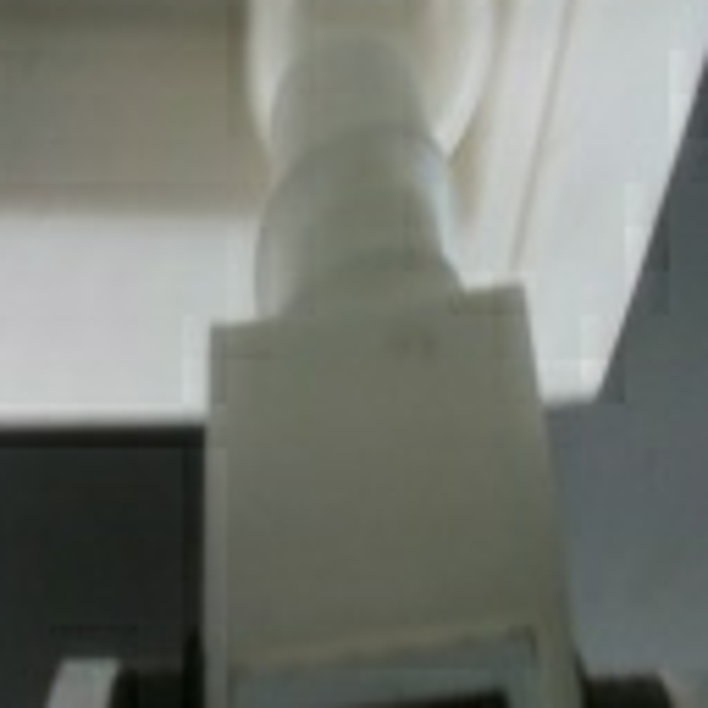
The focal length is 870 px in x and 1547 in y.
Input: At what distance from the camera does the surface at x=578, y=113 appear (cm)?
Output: 12.5cm
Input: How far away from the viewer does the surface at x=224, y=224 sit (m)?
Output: 0.137m
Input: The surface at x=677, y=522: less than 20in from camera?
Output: Yes
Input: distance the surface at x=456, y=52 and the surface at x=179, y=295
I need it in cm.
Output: 5.0cm
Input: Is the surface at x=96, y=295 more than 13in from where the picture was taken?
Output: No
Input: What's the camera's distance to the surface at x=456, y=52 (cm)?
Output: 12.1cm
